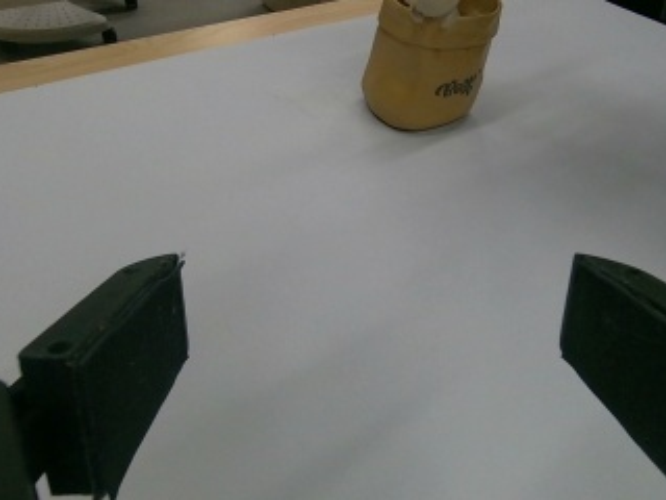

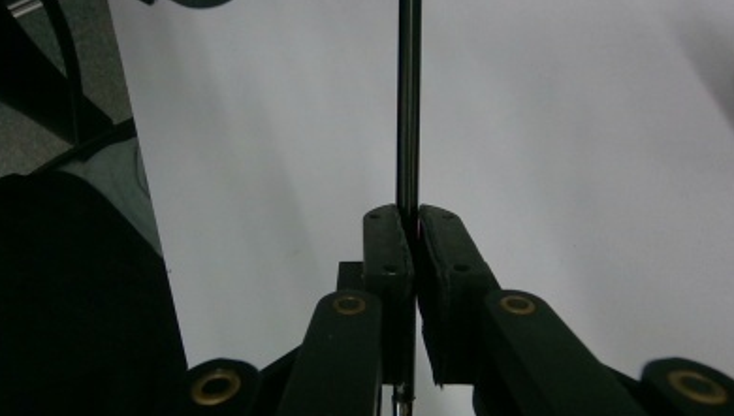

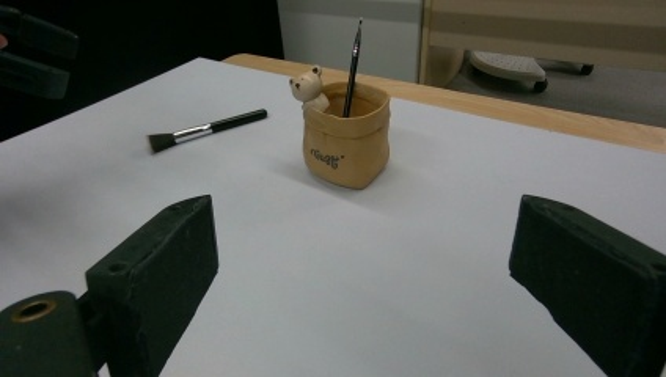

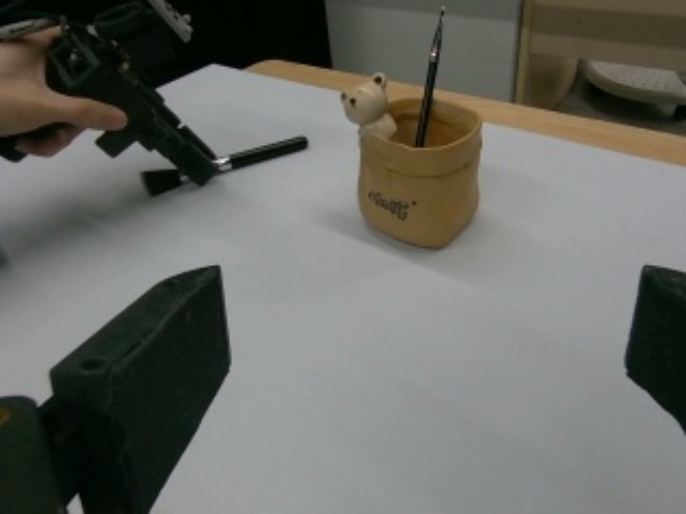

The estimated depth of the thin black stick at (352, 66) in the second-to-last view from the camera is 0.321 m.
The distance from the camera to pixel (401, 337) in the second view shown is 0.079 m.
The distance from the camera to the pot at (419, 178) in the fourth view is 0.275 m.
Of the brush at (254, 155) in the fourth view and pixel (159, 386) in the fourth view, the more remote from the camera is the brush at (254, 155) in the fourth view.
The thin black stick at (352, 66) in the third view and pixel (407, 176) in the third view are 0.117 m apart.
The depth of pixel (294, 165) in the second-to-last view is 0.362 m.
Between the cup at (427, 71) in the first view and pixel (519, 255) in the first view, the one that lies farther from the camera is the cup at (427, 71) in the first view.
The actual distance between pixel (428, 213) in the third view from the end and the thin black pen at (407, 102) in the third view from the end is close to 0.028 m.
